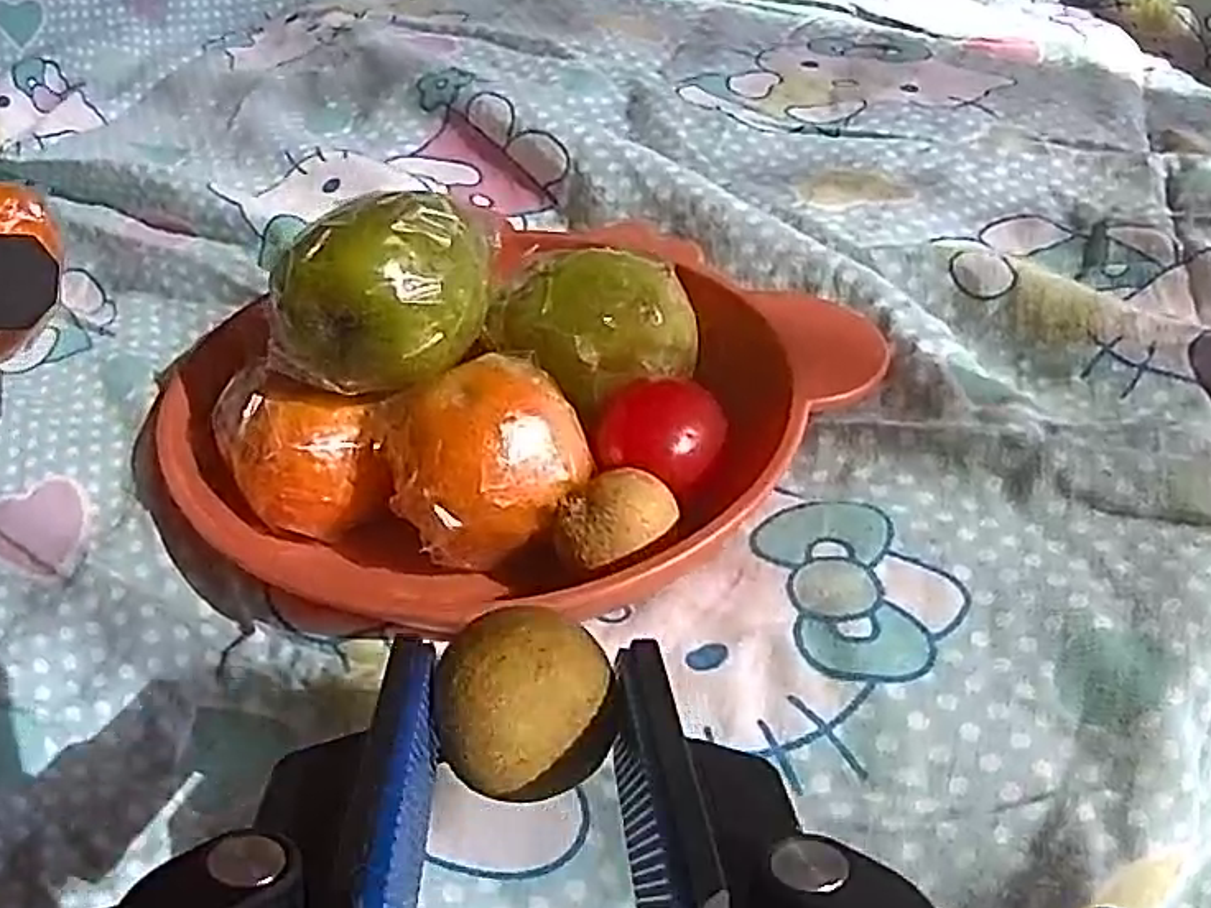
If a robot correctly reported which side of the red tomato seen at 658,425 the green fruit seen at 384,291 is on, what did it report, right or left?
Left.
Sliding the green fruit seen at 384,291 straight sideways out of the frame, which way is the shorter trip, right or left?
Left.
